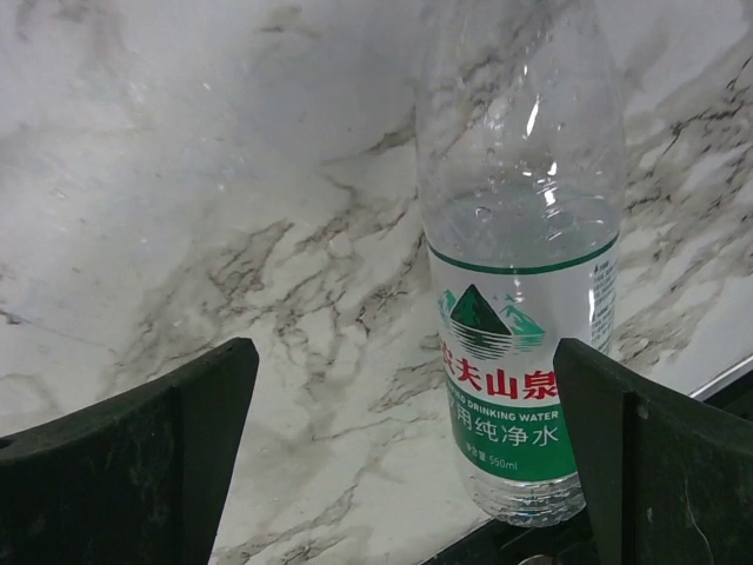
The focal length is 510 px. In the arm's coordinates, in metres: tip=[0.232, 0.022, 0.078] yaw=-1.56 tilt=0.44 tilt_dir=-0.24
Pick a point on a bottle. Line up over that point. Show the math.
Bottle: at (517, 100)
Spot straight below the gripper: (389, 265)
Error right in the image: about 0.047 m
Error up in the image: about 0.061 m
Image right, in the arm's axes = (cos(yaw), sin(yaw)) = (cos(-1.56), sin(-1.56)) = (0.011, -1.000)
Image up, in the arm's axes = (-sin(yaw), cos(yaw)) = (1.000, 0.011)
Move = error right * image right + error up * image up = 0.047 * (0.011, -1.000) + 0.061 * (1.000, 0.011) = (0.062, -0.046) m
Target = tip + move = (0.232, 0.022) + (0.062, -0.046) = (0.294, -0.024) m
Length of the move = sqrt(0.062^2 + (-0.046)^2) = 0.077 m
Already lined up (within 0.02 m)? 0.077 >= 0.02, so no
